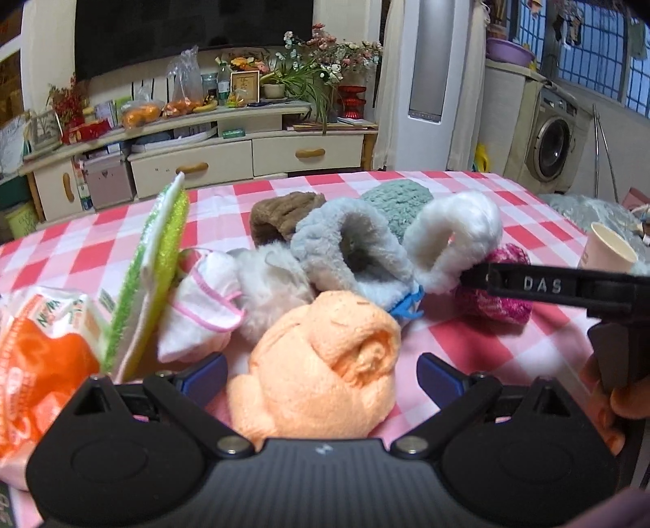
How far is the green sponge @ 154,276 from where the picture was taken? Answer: 0.108 meters.
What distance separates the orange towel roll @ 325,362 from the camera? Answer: 0.124 meters.
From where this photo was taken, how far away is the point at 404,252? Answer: 0.177 meters.
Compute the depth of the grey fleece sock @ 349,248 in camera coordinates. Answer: 0.178 meters.
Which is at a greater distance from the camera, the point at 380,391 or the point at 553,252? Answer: The point at 553,252.
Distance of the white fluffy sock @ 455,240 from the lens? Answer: 0.154 meters.
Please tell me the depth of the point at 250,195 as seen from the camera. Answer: 0.368 meters.
